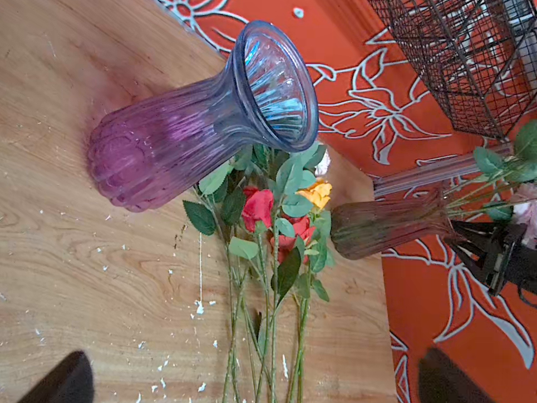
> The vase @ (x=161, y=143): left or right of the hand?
left
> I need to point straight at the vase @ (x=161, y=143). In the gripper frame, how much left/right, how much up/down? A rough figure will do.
0.08 meters to the left, 0.05 meters down
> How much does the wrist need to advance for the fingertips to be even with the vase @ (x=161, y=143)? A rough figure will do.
0.24 meters
